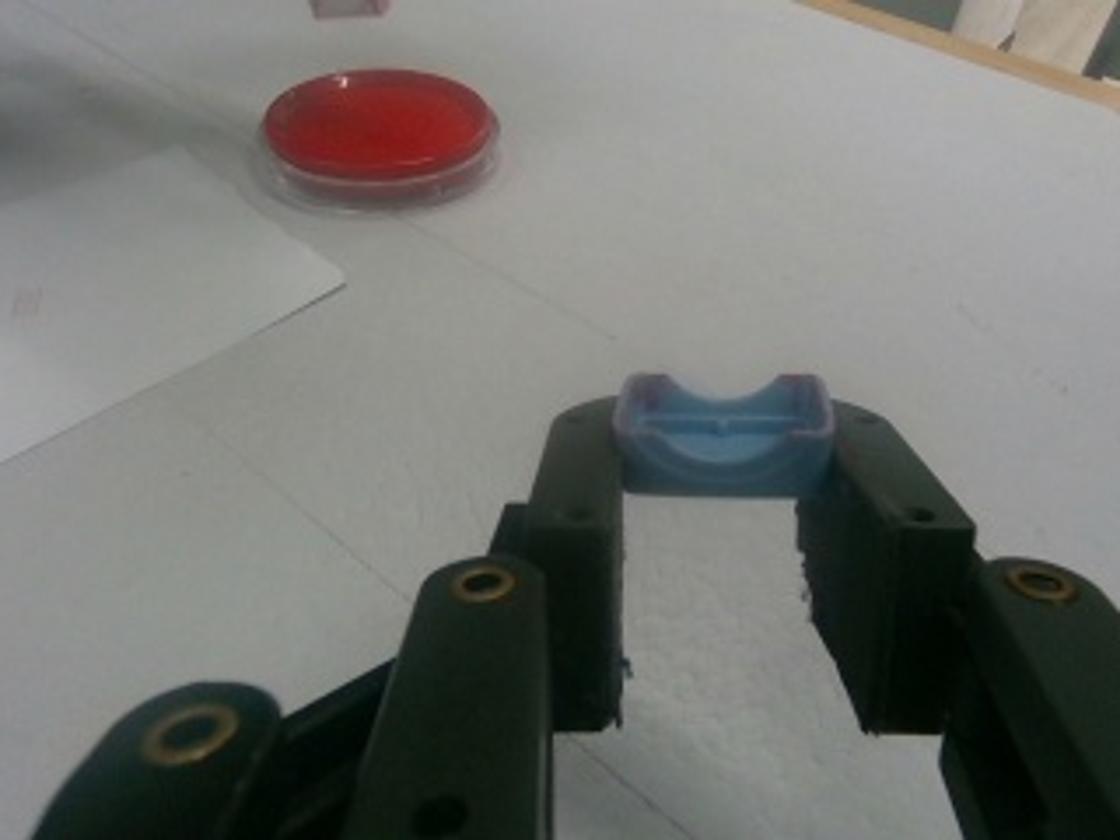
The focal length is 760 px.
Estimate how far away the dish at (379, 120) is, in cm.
24.3
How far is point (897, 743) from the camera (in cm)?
14.2
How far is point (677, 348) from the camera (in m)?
0.214
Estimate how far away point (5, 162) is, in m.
0.248
